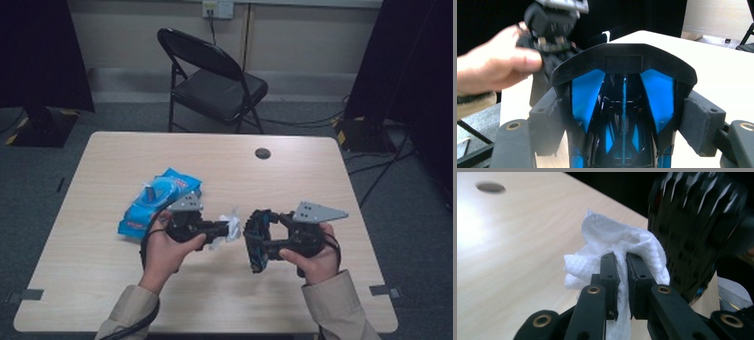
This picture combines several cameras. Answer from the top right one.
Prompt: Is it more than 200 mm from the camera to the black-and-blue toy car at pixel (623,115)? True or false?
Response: False.

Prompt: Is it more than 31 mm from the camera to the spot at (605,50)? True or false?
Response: True.

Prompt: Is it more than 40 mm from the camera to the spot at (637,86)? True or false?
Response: True.

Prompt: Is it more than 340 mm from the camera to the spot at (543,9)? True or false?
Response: False.

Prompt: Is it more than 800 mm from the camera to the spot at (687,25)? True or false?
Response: True.

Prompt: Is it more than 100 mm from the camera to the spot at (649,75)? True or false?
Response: False.

